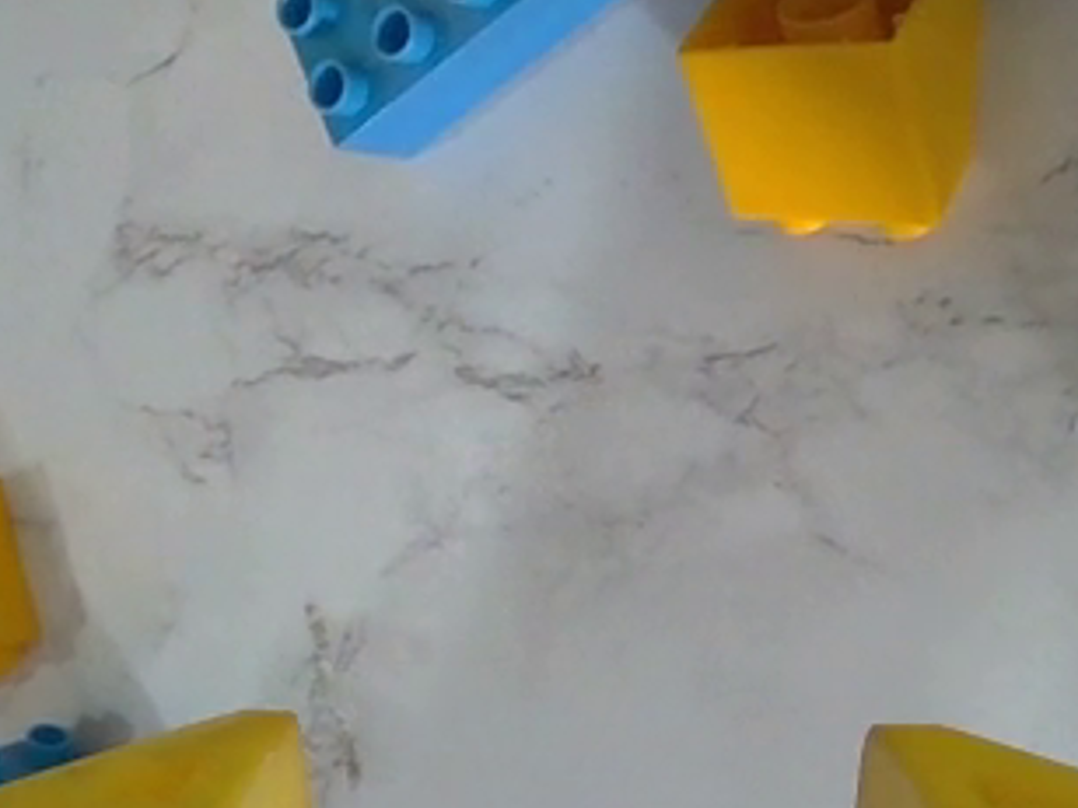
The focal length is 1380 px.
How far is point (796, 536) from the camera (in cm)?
20.7
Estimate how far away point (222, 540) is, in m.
0.28
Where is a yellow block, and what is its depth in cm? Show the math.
Position in the image: (831, 64)
Opposite edges: (687, 80), (978, 80)
Span in pixels = 978 − 687 = 291 px
Real span ≈ 4.0 cm
Depth = focal length × real span ÷ span in pixels = 1380 × 4.0 ÷ 291 = 19.0 cm
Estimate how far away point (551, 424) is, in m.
0.23
